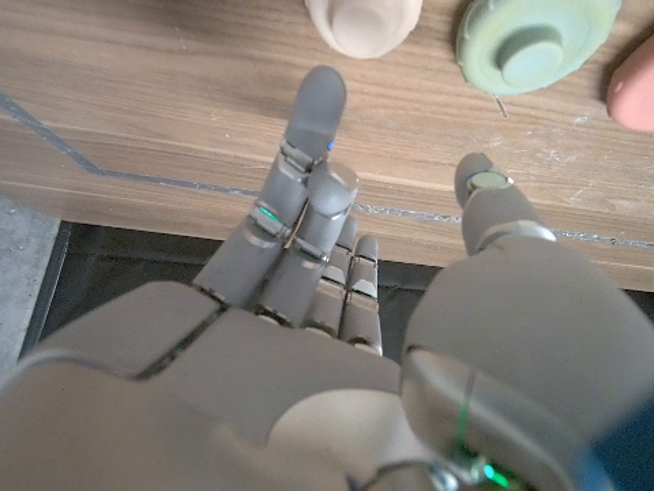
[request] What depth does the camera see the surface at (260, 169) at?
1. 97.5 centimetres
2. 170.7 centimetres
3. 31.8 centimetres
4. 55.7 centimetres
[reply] 3.
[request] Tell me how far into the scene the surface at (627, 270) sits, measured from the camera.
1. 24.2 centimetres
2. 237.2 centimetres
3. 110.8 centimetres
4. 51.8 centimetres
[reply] 4.
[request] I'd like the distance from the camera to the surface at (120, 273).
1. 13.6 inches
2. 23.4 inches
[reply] 2.
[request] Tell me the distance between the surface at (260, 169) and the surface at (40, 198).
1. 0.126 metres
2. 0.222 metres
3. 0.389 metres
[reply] 3.
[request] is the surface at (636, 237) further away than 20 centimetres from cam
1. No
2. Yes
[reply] 2.
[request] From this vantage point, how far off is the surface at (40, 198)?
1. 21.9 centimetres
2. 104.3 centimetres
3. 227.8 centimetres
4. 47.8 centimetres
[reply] 4.
